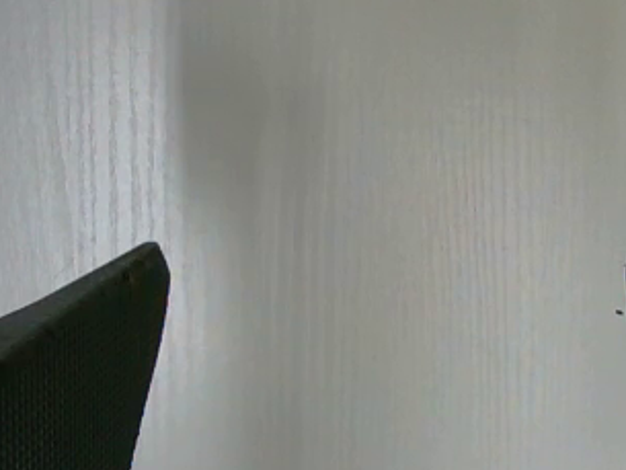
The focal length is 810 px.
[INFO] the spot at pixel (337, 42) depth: 0.26m.
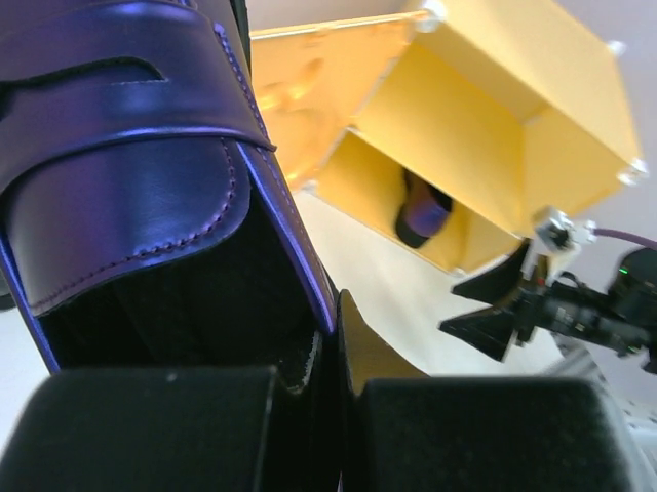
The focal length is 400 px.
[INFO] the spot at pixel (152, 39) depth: 0.09m.
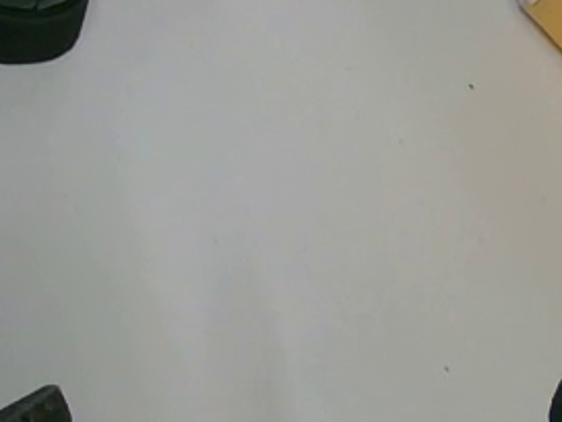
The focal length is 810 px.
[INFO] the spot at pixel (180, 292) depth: 0.38m.
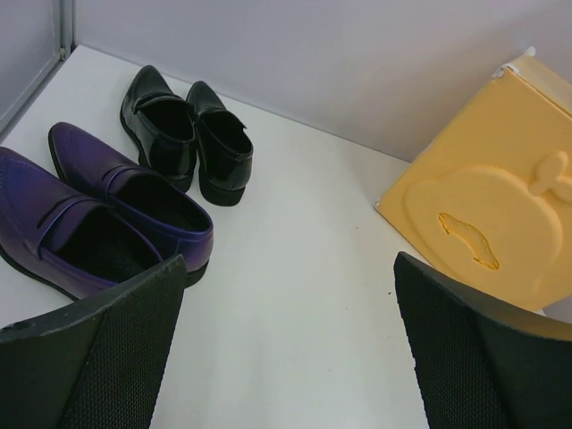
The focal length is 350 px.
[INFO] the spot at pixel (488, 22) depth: 0.74m.
